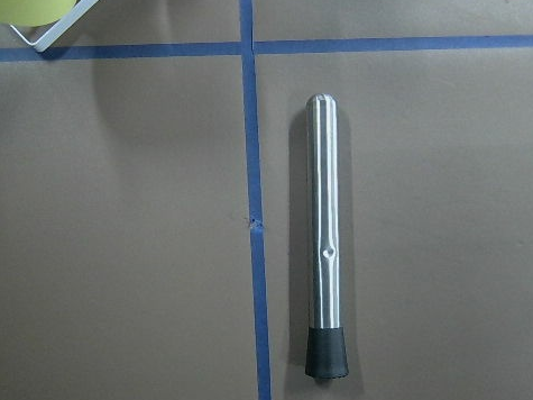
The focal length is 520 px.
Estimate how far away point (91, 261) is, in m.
0.387
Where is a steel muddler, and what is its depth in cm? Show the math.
Position in the image: (324, 238)
Endpoints: (327, 94), (327, 379)
Apparent size = 379 - 94 = 285 px
Physical size ≈ 20.6 cm
Depth = focal length · physical size / apparent size = 520 · 20.6 / 285 = 37.6 cm
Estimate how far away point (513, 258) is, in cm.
40.9
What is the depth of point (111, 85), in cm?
38.9
